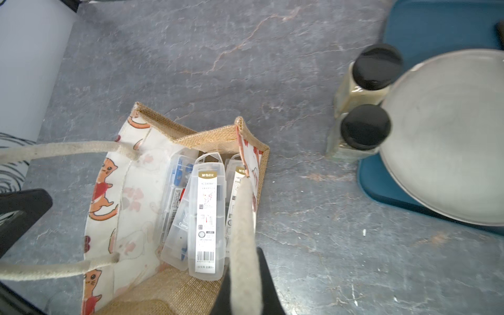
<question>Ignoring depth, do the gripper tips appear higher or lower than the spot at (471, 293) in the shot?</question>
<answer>Higher</answer>
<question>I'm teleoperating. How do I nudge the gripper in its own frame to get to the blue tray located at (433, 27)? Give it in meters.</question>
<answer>Right: 0.272 meters, up: 0.131 meters, forward: 0.252 meters</answer>
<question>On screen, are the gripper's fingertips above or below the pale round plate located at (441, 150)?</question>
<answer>Below</answer>
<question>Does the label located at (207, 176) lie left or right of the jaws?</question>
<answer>Left</answer>
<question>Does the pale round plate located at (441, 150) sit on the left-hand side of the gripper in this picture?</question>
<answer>Nope</answer>
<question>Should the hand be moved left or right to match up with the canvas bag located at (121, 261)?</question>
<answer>Left</answer>
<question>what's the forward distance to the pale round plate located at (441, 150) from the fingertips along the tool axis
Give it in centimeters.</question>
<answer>About 15.1 centimeters</answer>
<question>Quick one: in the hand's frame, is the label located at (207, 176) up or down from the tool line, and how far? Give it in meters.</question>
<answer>Down: 0.029 meters</answer>
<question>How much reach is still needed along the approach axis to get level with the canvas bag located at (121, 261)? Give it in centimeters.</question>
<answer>About 6.2 centimeters</answer>
